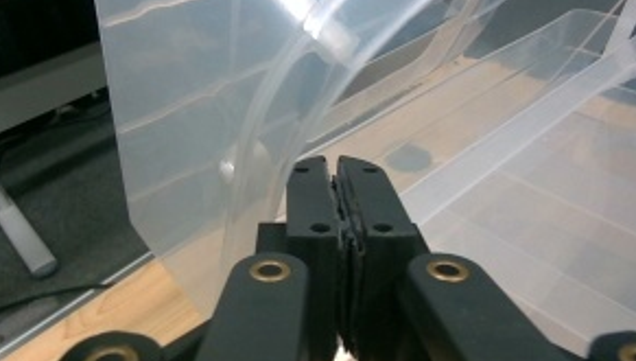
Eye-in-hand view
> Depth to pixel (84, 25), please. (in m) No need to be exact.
About 1.75 m.
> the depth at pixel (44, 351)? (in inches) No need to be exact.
About 13 in.
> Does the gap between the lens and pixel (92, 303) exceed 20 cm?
Yes.
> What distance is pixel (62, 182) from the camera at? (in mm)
About 1556 mm.
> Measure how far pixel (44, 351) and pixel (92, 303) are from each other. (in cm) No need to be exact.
About 5 cm.
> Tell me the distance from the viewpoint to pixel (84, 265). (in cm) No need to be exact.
About 126 cm.
